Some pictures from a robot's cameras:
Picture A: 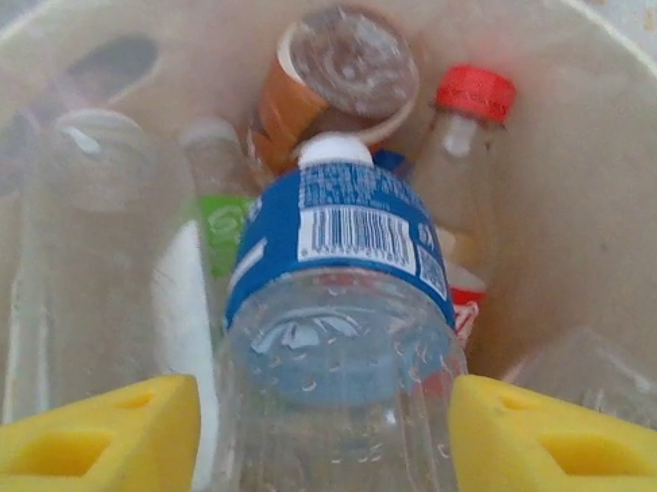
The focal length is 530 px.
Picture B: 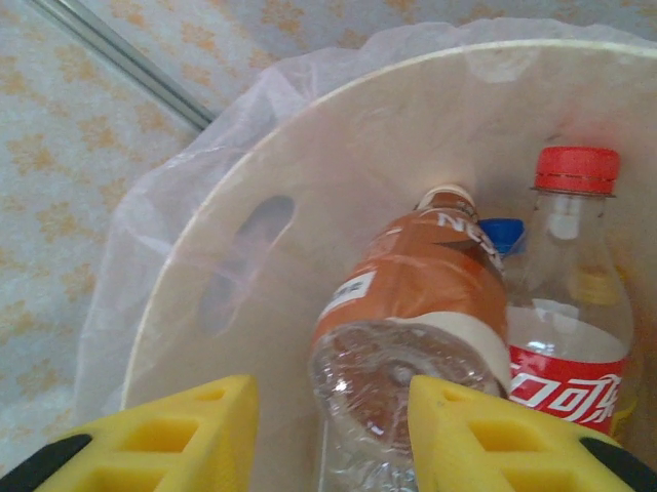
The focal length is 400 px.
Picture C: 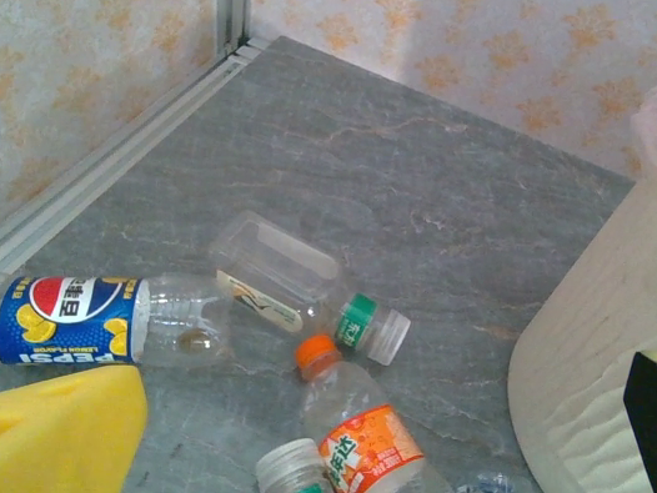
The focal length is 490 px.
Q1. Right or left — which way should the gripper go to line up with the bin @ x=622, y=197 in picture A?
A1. Right.

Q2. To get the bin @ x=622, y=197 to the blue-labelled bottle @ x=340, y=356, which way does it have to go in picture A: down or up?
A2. Down.

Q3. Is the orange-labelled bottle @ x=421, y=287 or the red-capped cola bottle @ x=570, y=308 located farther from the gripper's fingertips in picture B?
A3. The red-capped cola bottle.

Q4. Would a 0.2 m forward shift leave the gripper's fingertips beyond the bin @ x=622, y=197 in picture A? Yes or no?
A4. Yes.

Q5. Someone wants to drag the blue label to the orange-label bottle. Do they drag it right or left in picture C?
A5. Right.

